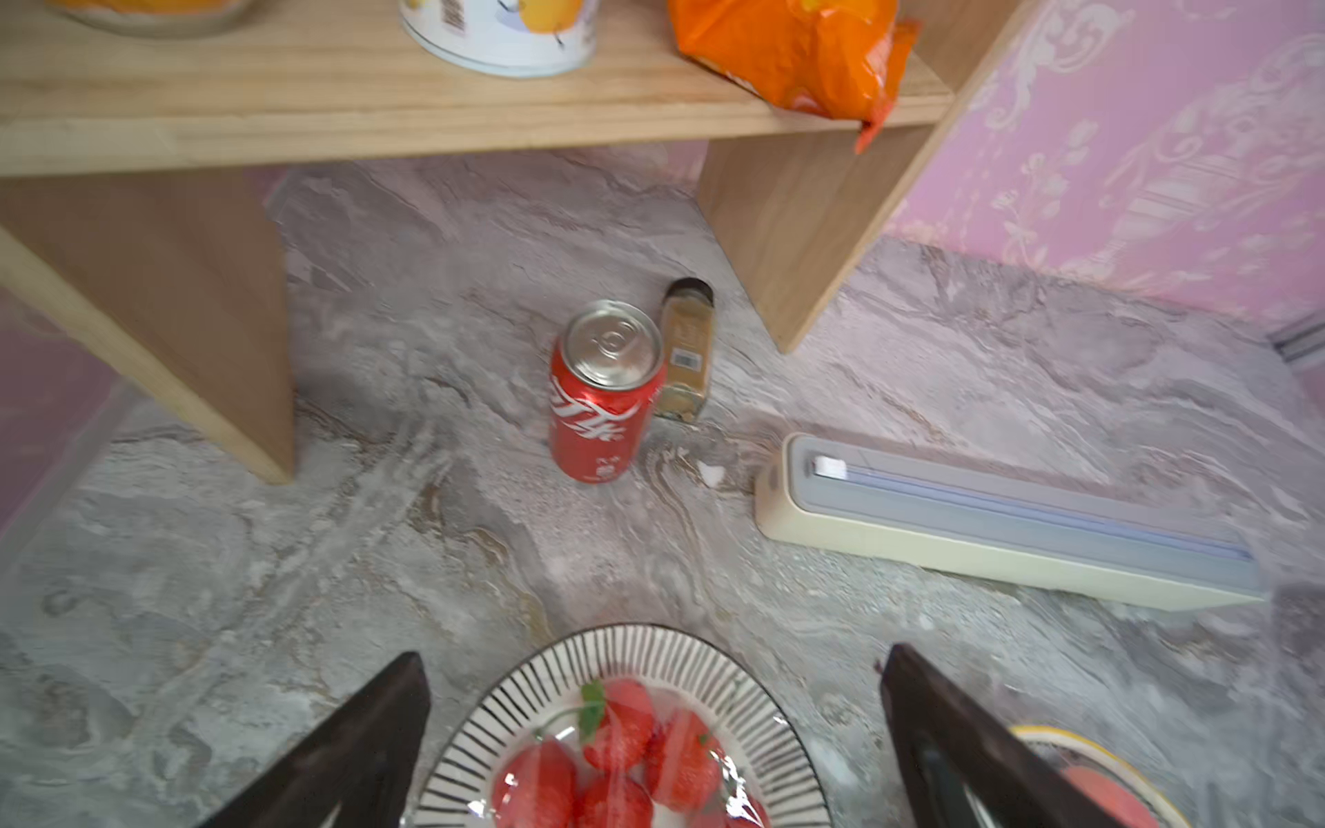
Operator: Along its longest axis, how long is the red cola can? Measure in inches. A rough figure will do. Number only.
Robot: 5
Operator: Would the red cola can make it through a 5 in-wide passage? (yes/no)
Robot: Yes.
Operator: Work out whether the red cola can or the spice bottle is the more distant one.
Robot: spice bottle
Operator: Depth to the striped plate, please. Measure in inches. A rough figure will do. Number only.
Robot: 10
